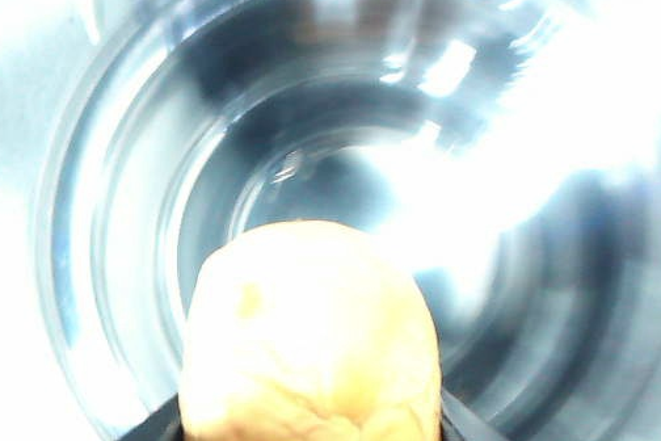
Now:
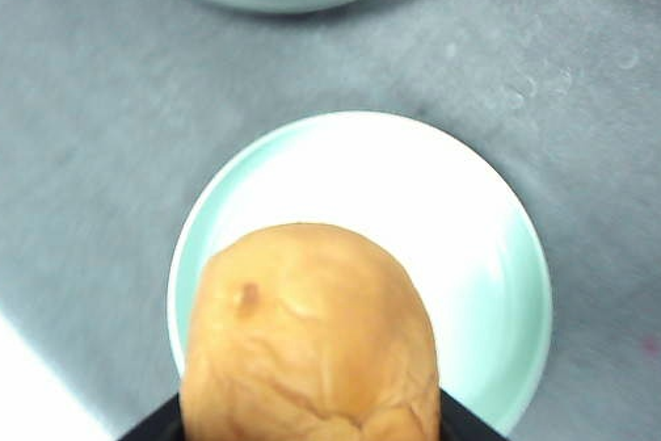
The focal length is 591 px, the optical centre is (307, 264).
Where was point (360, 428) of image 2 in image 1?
moved
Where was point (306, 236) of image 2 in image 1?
moved
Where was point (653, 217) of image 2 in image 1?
out of view
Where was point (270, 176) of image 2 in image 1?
out of view
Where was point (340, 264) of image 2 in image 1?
moved
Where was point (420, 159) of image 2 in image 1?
out of view
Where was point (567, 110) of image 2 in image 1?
out of view
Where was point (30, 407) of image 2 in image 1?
out of view
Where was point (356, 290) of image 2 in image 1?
moved
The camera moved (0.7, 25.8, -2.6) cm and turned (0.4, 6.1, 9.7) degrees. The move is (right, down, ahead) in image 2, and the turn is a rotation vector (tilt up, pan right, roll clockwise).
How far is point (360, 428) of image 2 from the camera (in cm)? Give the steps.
In image 1: it moved, so can't triangulate
Estimated depth ≈ 9.5 cm
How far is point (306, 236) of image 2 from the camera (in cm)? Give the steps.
In image 1: it moved, so can't triangulate
Estimated depth ≈ 11.3 cm
